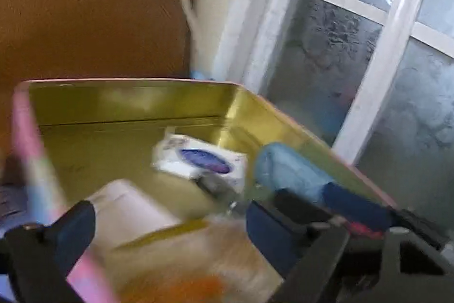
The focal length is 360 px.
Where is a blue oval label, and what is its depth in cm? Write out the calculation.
Position in the image: (200, 159)
Opposite edges: (180, 151), (231, 169)
Size in pixels = √((231 - 180)² + (169 - 151)²) = 54 px
Actual size ≈ 5.9 cm
Depth = focal length × actual size / size in pixels = 360 × 5.9 / 54 = 39.3 cm
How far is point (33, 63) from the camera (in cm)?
42.7
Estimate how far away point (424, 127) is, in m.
0.386
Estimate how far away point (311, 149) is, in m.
0.389
